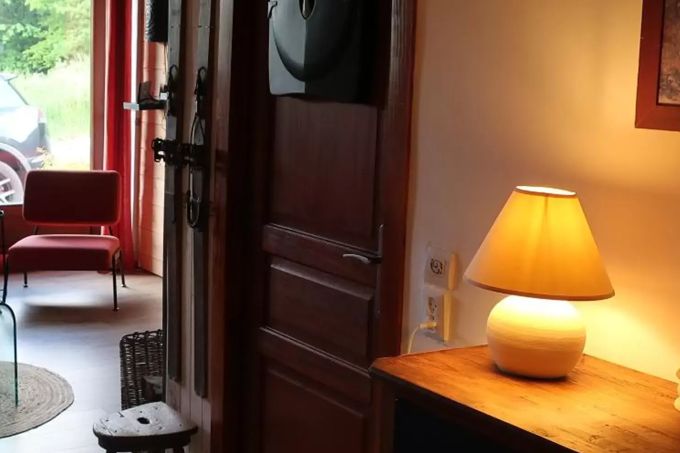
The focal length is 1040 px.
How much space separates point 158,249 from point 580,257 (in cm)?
544

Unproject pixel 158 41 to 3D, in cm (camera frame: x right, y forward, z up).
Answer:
(-72, 408, 74)

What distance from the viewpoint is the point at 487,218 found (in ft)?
7.47

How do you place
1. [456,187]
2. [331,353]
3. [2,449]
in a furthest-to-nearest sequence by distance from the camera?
[2,449], [331,353], [456,187]

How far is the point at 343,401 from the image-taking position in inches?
110

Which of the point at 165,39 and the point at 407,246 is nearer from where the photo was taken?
the point at 407,246

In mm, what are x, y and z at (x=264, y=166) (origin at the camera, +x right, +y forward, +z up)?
(-225, 3077, 180)

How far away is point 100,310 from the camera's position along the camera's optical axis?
241 inches

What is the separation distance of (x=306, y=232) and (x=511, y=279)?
111cm

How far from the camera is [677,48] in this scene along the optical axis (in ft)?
6.12

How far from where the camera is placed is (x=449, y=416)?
181cm

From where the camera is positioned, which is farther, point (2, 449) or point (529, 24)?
point (2, 449)

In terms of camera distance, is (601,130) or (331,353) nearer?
(601,130)

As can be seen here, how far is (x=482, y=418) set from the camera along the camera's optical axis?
173 centimetres

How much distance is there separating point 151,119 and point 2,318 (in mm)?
2387

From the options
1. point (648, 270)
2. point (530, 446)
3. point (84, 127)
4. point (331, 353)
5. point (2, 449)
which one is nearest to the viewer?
point (530, 446)

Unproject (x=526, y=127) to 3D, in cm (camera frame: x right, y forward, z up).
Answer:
(38, 217, 20)

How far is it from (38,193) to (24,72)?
1016 mm

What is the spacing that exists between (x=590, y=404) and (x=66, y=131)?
5871mm

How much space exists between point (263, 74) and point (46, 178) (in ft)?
12.2

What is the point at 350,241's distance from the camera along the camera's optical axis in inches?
107

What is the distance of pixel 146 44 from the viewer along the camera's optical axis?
279 inches

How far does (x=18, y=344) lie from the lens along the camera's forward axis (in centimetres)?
543
